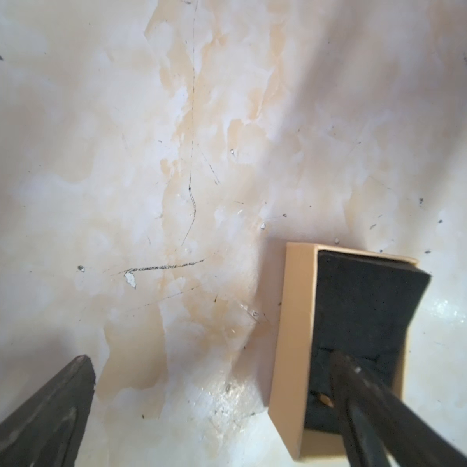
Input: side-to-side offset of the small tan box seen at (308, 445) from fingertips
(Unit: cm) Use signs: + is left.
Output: -3.9
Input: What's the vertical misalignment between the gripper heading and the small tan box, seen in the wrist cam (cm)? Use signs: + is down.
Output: 3.3
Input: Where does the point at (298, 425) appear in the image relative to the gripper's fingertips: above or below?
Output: below
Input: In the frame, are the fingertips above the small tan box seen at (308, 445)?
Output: yes
